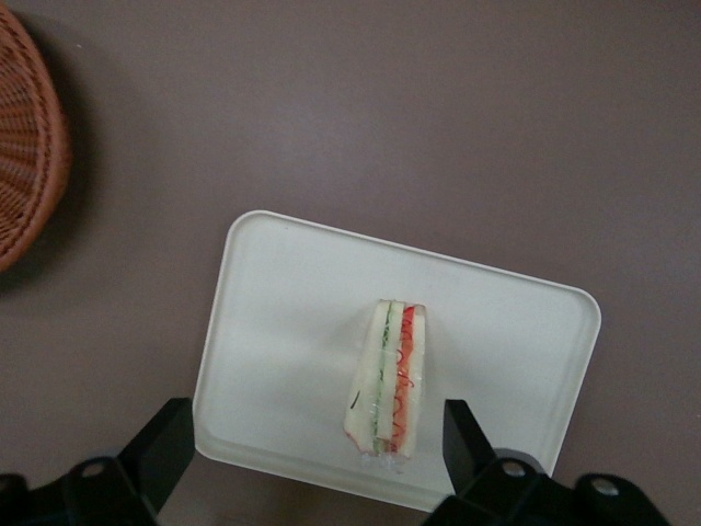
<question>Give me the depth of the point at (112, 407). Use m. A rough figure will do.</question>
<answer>0.45</answer>
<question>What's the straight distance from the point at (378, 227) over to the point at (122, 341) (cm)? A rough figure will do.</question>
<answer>29</answer>
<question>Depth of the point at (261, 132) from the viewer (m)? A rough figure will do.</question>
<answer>0.41</answer>
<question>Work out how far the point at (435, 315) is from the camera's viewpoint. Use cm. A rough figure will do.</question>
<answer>43</answer>
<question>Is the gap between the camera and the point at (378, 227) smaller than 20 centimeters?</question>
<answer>No.</answer>
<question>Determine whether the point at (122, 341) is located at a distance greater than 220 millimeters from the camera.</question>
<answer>Yes.</answer>
